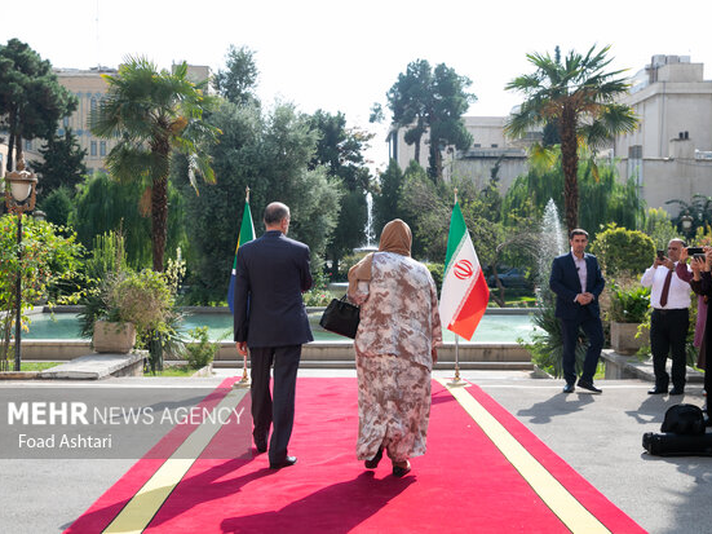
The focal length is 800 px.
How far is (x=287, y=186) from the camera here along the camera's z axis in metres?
36.7

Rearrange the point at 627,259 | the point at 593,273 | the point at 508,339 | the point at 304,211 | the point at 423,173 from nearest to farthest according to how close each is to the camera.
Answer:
the point at 593,273 → the point at 508,339 → the point at 627,259 → the point at 304,211 → the point at 423,173

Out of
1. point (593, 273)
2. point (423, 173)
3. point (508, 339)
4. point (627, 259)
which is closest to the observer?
point (593, 273)

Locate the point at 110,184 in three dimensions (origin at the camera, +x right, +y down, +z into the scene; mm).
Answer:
(-12507, -4214, 40874)

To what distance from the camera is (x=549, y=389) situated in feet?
33.6

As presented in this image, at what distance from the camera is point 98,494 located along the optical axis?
5.37m

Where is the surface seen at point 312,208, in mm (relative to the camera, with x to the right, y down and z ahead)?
(-2041, -2704, 37184)

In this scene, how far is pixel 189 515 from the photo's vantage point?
4.92 meters

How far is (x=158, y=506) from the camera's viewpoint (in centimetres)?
511

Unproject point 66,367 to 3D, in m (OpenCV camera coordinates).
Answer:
(-4.03, 1.40, 11.19)

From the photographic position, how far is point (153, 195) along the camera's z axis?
23.8 m

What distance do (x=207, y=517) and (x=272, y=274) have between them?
2.01 m

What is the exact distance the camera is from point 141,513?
4938 mm

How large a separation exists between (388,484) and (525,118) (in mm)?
19637

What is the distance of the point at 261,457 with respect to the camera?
6541mm

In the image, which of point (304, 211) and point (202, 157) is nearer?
point (202, 157)

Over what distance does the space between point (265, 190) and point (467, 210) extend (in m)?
12.4

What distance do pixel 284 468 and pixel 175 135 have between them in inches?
733

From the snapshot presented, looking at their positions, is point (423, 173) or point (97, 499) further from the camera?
point (423, 173)

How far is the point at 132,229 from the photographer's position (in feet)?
127

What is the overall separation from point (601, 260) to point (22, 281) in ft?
70.0

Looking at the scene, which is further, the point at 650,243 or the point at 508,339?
the point at 650,243

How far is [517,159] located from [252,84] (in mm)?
30649
